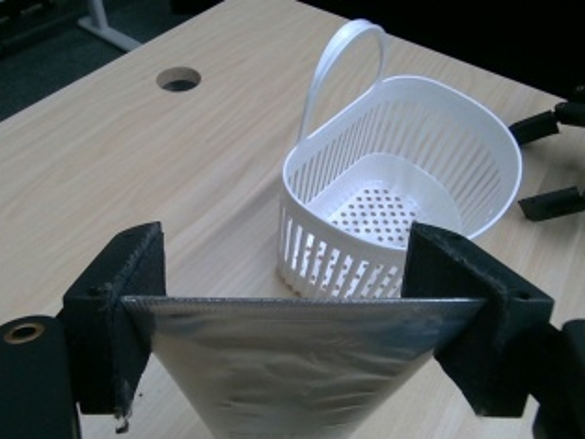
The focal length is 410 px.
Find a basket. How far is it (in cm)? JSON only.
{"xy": [410, 159], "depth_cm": 33.2}
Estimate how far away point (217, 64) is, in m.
0.47
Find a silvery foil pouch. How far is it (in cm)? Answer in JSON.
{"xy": [285, 367], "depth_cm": 7.3}
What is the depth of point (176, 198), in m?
0.35
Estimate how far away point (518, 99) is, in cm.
44.4
